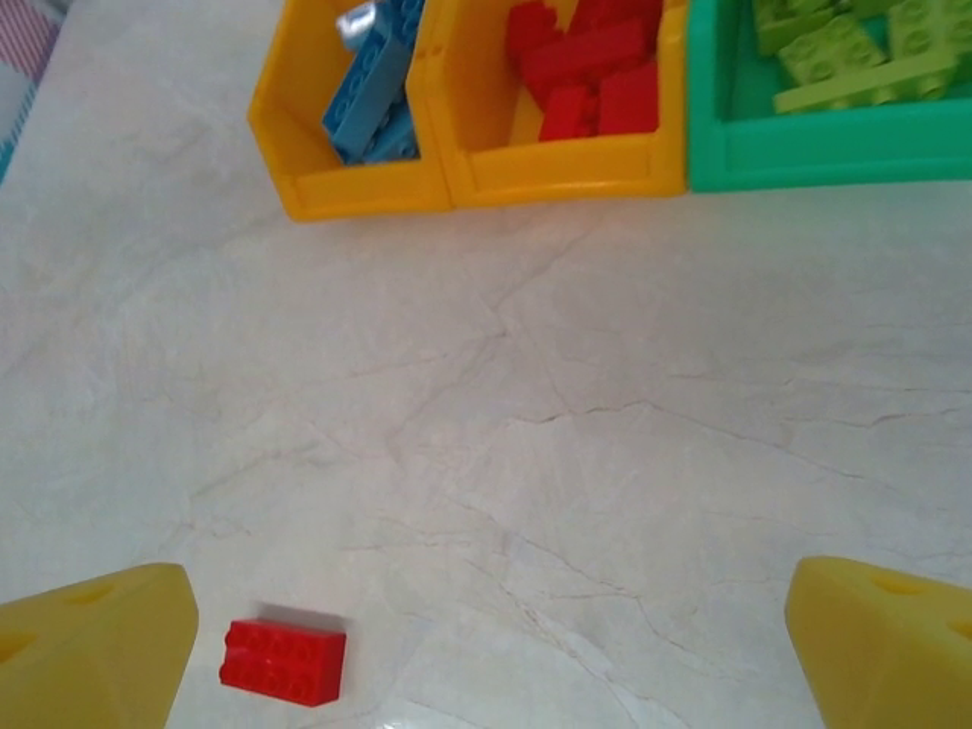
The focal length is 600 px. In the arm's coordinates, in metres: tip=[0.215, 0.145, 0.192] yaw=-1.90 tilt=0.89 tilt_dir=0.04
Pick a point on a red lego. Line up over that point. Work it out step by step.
Red lego: pixel (281, 661)
Where the gripper would land: (664, 586)
Gap right in the image ≈ -0.188 m
Gap up in the image ≈ -0.035 m
Image right, in the arm's axes = (cos(yaw), sin(yaw)) = (cos(-1.90), sin(-1.90)) = (-0.323, -0.946)
Image up, in the arm's axes = (-sin(yaw), cos(yaw)) = (0.946, -0.323)
Move = gap right * image right + gap up * image up = -0.188 * (-0.323, -0.946) + (-0.035) * (0.946, -0.323) = (0.028, 0.189) m
Target = tip + move = (0.215, 0.145) + (0.028, 0.189) = (0.243, 0.334) m
Distance to move = sqrt(0.028^2 + 0.189^2) = 0.191 m
Lined up before moving (within 0.02 m)? 0.191 >= 0.02, so no
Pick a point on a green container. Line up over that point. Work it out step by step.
Green container: pixel (744, 148)
Where the gripper would land: (664, 586)
Gap right in the image ≈ 0.059 m
Gap up in the image ≈ 0.171 m
Image right, in the arm's axes = (cos(yaw), sin(yaw)) = (cos(-1.90), sin(-1.90)) = (-0.323, -0.946)
Image up, in the arm's axes = (-sin(yaw), cos(yaw)) = (0.946, -0.323)
Move = gap right * image right + gap up * image up = 0.059 * (-0.323, -0.946) + 0.171 * (0.946, -0.323) = (0.143, -0.111) m
Target = tip + move = (0.215, 0.145) + (0.143, -0.111) = (0.358, 0.034) m
Distance to move = sqrt(0.143^2 + (-0.111)^2) = 0.181 m
Lined up before moving (within 0.02 m)? 0.181 >= 0.02, so no
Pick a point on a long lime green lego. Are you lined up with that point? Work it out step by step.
Long lime green lego: pixel (839, 49)
Where the gripper would land: (664, 586)
Gap right in the image ≈ 0.104 m
Gap up in the image ≈ 0.224 m
Image right, in the arm's axes = (cos(yaw), sin(yaw)) = (cos(-1.90), sin(-1.90)) = (-0.323, -0.946)
Image up, in the arm's axes = (-sin(yaw), cos(yaw)) = (0.946, -0.323)
Move = gap right * image right + gap up * image up = 0.104 * (-0.323, -0.946) + 0.224 * (0.946, -0.323) = (0.178, -0.171) m
Target = tip + move = (0.215, 0.145) + (0.178, -0.171) = (0.393, -0.026) m
Distance to move = sqrt(0.178^2 + (-0.171)^2) = 0.247 m
Lined up (within 0.02 m)? 0.247 >= 0.02, so no
